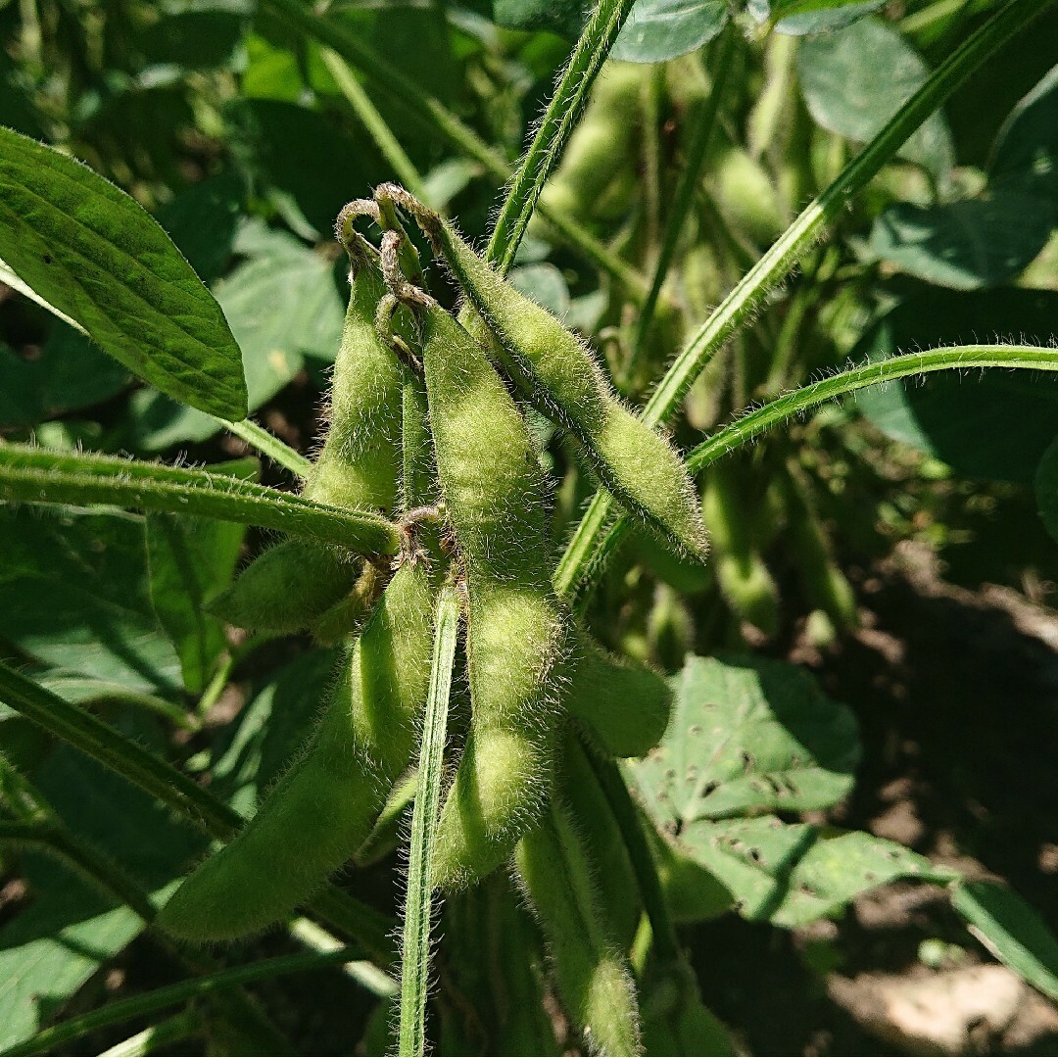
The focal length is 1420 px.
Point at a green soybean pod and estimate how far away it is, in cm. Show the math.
Location: (494, 605)
Endpoints: (448, 313), (506, 855)
Apparent size = √((506 - 448)² + (855 - 313)²) = 545 px
Real size ≈ 5.6 cm
Depth = focal length × real size / apparent size = 1420 × 5.6 / 545 = 14.6 cm
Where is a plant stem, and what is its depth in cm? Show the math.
Location: (685, 195)
Endpoints: (627, 375), (732, 29)
Apparent size = √((732 - 627)² + (375 - 29)²) = 362 px
Real size ≈ 5.0 cm
Depth = focal length × real size / apparent size = 1420 × 5.0 / 362 = 19.6 cm
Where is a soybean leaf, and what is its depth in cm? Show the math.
Location: (797, 867)
Endpoints: (677, 843), (950, 877)
Apparent size = √((950 - 677)² + (877 - 843)²) = 275 px
Real size ≈ 4.1 cm
Depth = focal length × real size / apparent size = 1420 × 4.1 / 275 = 21.2 cm
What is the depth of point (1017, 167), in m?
0.21
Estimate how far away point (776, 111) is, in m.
0.23
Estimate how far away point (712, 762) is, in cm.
22.3
